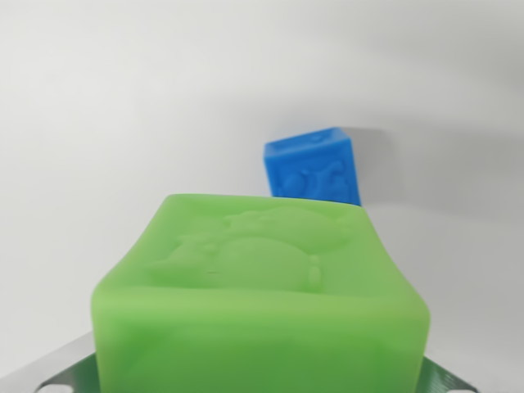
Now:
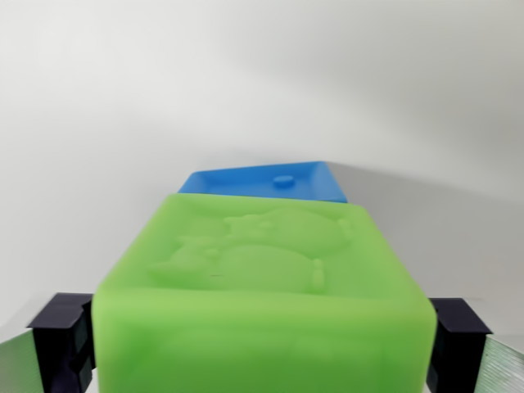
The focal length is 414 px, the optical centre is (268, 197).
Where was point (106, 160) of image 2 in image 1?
[217, 143]
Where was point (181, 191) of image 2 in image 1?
[265, 151]
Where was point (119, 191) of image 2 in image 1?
[226, 160]
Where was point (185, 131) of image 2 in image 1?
[258, 121]
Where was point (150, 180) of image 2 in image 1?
[242, 151]
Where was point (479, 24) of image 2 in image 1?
[410, 40]
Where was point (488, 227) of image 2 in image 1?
[436, 151]
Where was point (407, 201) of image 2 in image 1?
[387, 143]
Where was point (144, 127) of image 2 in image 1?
[236, 122]
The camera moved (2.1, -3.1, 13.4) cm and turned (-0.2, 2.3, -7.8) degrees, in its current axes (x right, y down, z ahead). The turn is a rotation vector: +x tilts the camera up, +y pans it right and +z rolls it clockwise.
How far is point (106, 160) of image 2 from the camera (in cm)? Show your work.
In image 1: (217, 143)
Lens distortion: small
Corrected for the turn = (217, 143) rotated by (0.2, -2.3, 7.8) degrees = (208, 134)
Shift in x = 208 - 106 = 102 px
Pixels from centre = 208 - 268 = -60 px
Depth = (focal length * move right - pixels from centre * move ahead) / shift = (414 * 2.1 - (-60) * 13.4) / 102 = (869.4 - (-804)) / 102 = 1673.4 / 102 = 16.4 cm
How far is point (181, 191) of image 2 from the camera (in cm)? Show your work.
In image 1: (265, 151)
Lens distortion: small
Corrected for the turn = (265, 151) rotated by (0.2, -2.3, 7.8) degrees = (255, 148)
Shift in x = 255 - 181 = 74 px
Pixels from centre = 255 - 268 = -13 px
Depth = (focal length * move right - pixels from centre * move ahead) / shift = (414 * 2.1 - (-13) * 13.4) / 74 = (869.4 - (-174.2)) / 74 = 1043.6 / 74 = 14.1 cm
